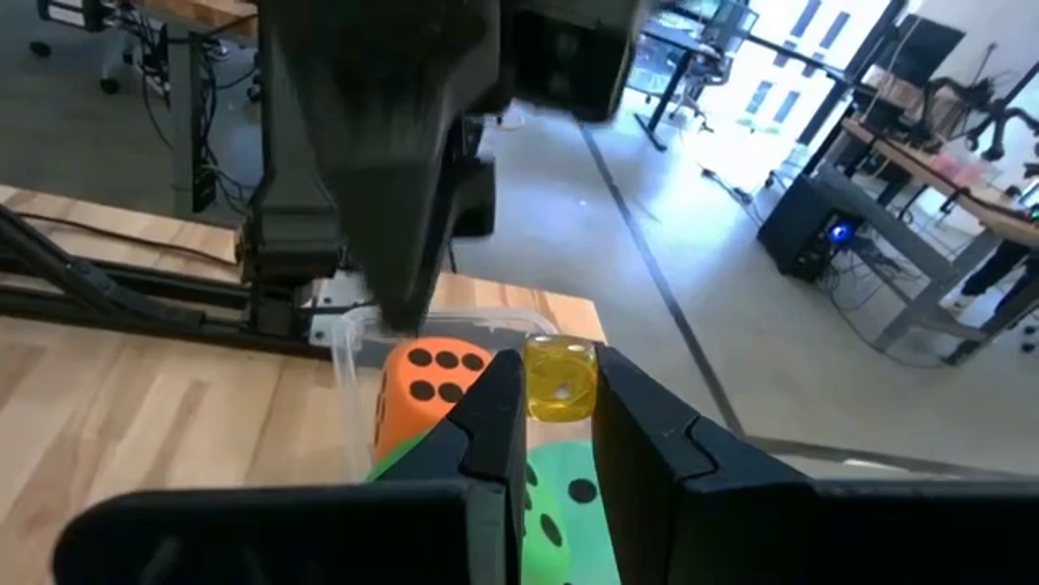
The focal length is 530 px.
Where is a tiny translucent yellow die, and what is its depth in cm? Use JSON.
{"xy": [560, 364], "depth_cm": 9.3}
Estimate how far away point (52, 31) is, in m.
2.528
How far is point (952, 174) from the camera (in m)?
2.710
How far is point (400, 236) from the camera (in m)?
0.134
